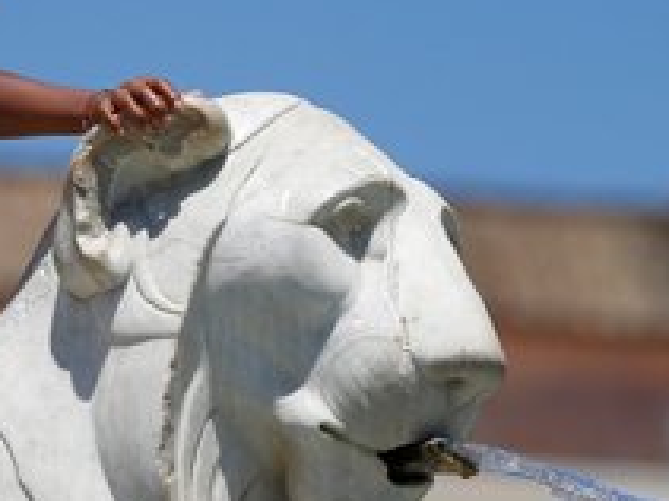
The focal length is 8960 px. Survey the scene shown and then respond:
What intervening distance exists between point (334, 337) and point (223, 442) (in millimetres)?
175

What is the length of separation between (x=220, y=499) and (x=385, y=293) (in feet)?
0.91

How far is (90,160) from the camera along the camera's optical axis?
31.0 ft

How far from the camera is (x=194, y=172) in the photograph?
9485 millimetres

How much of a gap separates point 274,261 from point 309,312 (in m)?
0.07

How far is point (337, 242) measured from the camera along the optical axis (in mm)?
9394

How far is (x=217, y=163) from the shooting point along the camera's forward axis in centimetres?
949

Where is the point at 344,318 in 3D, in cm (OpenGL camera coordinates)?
(1, -7, -934)

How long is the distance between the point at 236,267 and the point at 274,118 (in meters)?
0.29

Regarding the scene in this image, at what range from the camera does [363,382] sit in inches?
366

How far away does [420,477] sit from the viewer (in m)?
9.40

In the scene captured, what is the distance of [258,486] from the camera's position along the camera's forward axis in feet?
31.0

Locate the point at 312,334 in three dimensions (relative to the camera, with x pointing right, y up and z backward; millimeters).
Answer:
(-23, -88, -9373)

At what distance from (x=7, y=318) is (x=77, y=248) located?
25 cm

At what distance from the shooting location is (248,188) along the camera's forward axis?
9434 mm

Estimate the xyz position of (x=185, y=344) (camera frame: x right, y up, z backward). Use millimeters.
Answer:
(-156, -98, -9390)

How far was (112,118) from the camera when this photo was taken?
9344mm

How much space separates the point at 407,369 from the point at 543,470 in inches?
22.2
